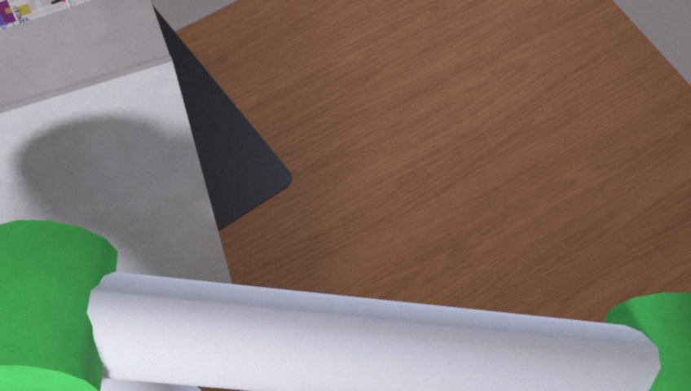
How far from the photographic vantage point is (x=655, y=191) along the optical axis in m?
1.635

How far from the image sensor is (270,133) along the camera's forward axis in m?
1.697

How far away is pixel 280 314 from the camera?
927 millimetres

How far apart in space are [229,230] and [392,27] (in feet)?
1.314

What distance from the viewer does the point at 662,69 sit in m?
1.729

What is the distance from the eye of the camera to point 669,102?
170.3cm

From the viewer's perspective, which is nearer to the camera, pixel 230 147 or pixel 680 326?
pixel 680 326

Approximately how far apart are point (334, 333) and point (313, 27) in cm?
92.3

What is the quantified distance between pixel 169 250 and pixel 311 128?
503 millimetres

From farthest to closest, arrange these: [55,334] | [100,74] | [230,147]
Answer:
[230,147]
[100,74]
[55,334]

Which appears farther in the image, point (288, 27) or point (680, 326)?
point (288, 27)

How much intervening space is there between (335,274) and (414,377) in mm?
646

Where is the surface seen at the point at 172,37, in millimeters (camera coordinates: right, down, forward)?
(-255, -232, 1778)

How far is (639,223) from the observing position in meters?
1.613

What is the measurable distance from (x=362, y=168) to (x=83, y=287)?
0.811m

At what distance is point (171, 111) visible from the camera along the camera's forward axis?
1.030 metres

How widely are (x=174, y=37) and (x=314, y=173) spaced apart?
312 mm

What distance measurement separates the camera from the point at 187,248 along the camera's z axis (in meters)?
1.248

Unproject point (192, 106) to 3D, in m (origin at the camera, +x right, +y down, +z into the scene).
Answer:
(-0.217, -0.127, 1.719)

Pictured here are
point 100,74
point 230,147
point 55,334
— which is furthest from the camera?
point 230,147

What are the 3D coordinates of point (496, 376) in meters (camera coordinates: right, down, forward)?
(0.120, 0.144, 0.961)

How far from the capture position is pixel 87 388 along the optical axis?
0.883 m

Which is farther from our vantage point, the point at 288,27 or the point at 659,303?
the point at 288,27
